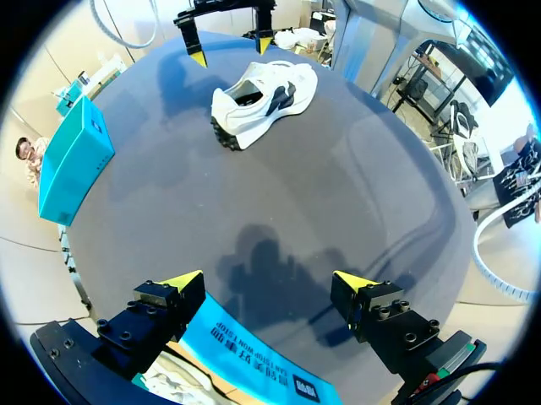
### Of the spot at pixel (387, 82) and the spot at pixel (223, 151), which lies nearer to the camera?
The spot at pixel (223, 151).

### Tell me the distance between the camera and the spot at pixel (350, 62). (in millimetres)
550 mm.

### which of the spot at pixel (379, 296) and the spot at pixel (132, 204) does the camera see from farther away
The spot at pixel (132, 204).

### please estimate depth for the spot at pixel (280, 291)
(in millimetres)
269 mm.

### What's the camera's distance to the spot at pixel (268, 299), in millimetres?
266 mm.

